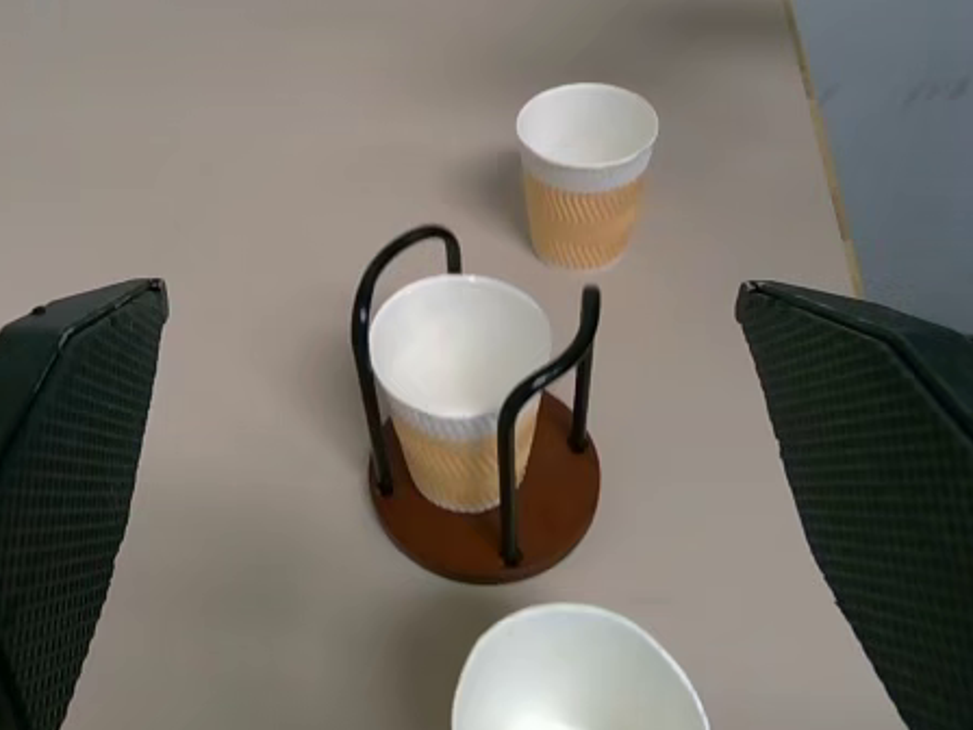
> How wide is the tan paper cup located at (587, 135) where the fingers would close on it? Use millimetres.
59 millimetres.
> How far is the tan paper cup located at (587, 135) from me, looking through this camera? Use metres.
0.468 metres.
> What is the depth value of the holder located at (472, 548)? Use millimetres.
352 millimetres.
